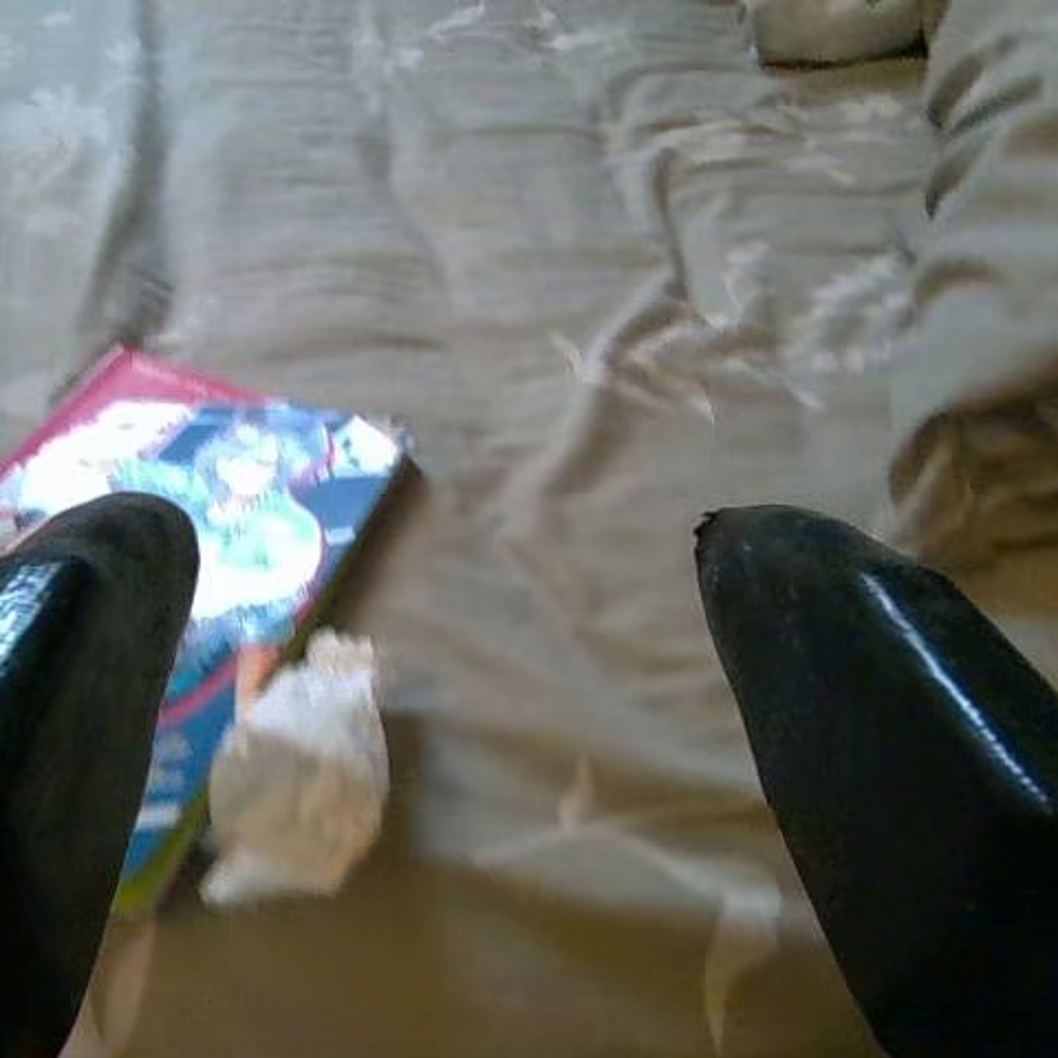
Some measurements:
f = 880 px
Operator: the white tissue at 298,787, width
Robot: About 4.5 centimeters across.
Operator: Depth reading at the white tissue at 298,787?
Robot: 21.4 centimeters.
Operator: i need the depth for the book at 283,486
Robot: It's roughly 30.9 centimeters from the lens.
